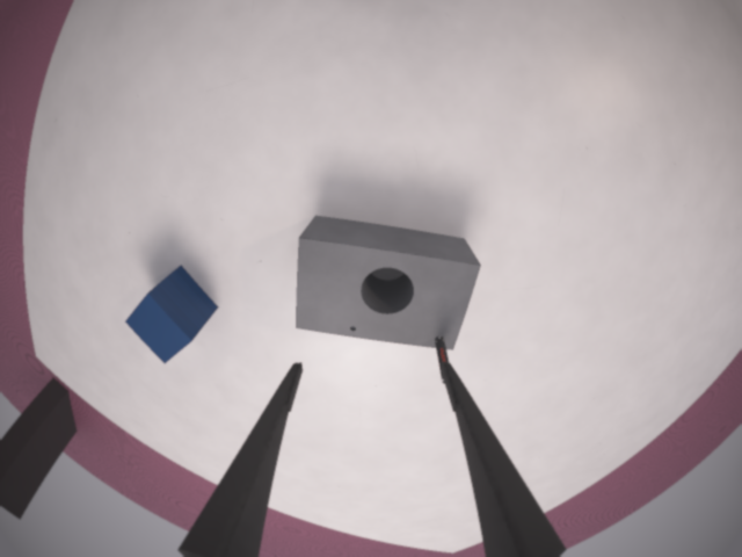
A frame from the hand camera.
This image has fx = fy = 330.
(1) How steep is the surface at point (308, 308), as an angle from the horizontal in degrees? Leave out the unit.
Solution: 0
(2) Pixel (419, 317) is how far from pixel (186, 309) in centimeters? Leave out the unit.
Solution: 21.7
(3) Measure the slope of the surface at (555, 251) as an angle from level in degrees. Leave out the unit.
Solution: 0
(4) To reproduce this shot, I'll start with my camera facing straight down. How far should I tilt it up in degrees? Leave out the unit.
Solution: 27
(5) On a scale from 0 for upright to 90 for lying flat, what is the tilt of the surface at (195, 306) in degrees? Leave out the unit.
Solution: 0
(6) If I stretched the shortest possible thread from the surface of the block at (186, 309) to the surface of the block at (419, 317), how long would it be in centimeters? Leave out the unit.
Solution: 10.6
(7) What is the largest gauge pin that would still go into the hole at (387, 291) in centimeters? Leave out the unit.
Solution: 3.9
